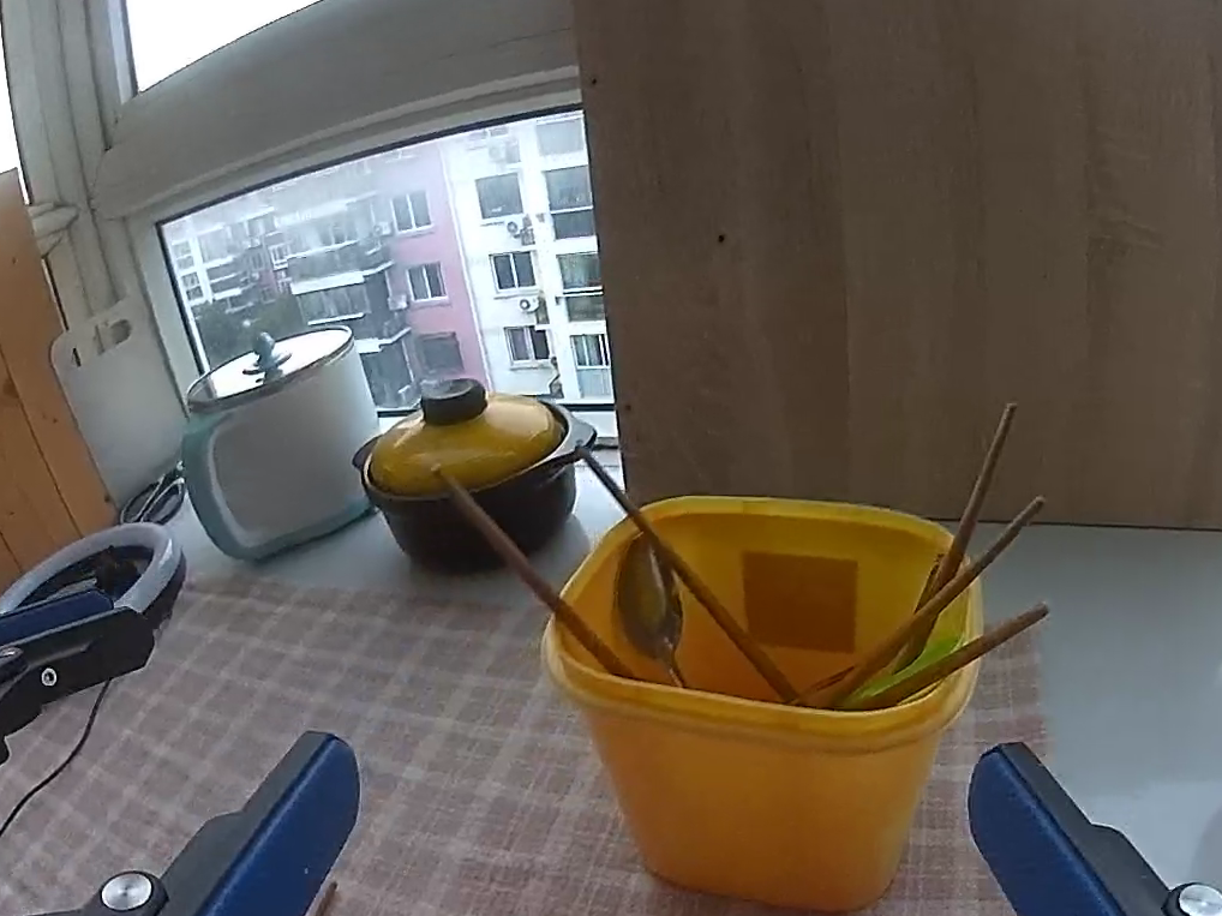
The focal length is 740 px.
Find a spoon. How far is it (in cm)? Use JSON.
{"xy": [648, 596], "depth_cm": 30.2}
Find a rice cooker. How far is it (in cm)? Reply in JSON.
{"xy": [281, 417], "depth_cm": 54.6}
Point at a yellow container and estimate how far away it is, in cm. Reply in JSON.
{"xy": [748, 796], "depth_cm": 23.1}
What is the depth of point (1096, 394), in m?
0.448
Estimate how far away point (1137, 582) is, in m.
0.428
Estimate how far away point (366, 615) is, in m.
0.505
